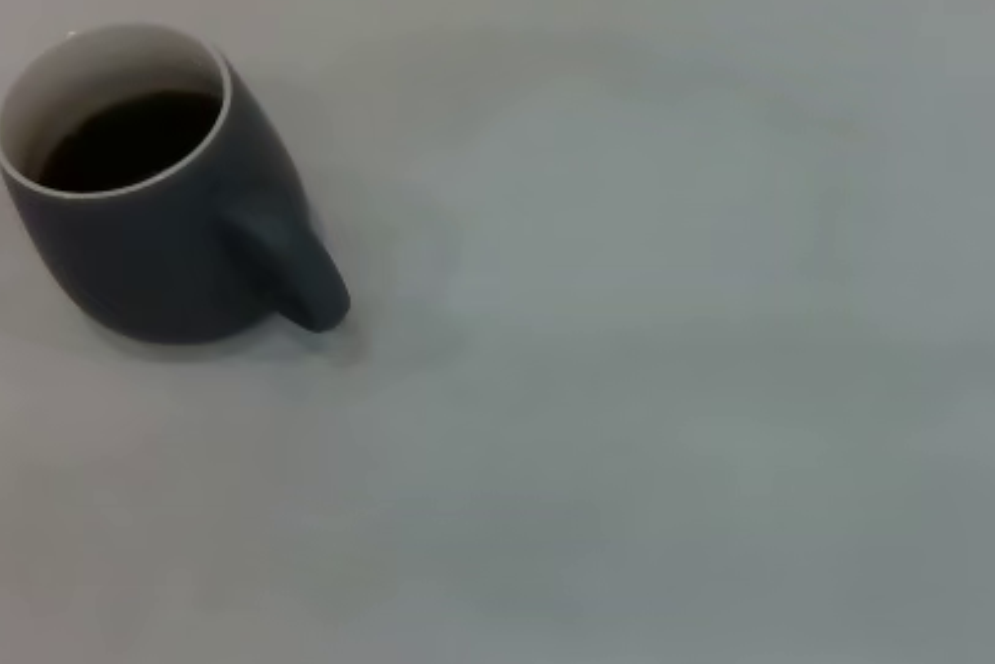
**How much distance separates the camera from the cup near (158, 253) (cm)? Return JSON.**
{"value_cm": 50.5}

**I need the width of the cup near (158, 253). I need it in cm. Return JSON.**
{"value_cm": 9.0}

